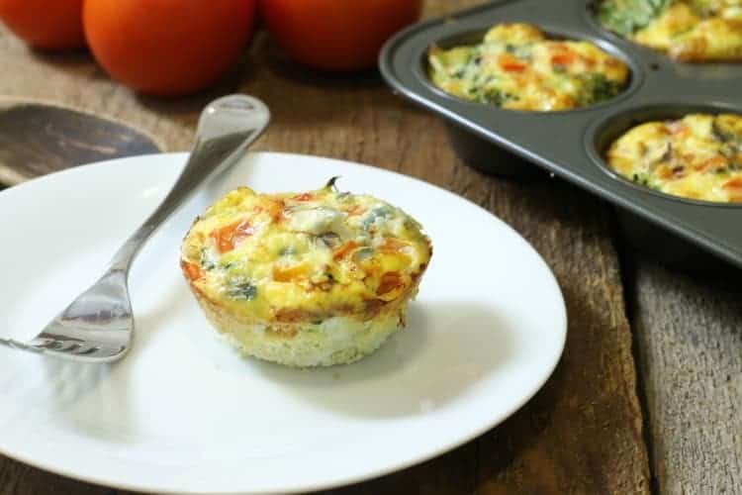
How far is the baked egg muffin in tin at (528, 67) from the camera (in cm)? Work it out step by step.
Edges: (427, 61), (630, 73)
True size ≈ 7.5 cm
Apparent size = √((630 − 427)² + (73 − 61)²) = 203 px
Focal length ≈ 1880 px
Depth = focal length × true size / apparent size = 1880 × 7.5 / 203 = 69.5 cm
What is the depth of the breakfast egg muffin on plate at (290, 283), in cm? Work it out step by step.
Edges: (181, 257), (432, 257)
True size ≈ 7.5 cm
Apparent size = 432 − 181 = 251 px
Depth = focal length × true size / apparent size = 1880 × 7.5 / 251 = 56.2 cm
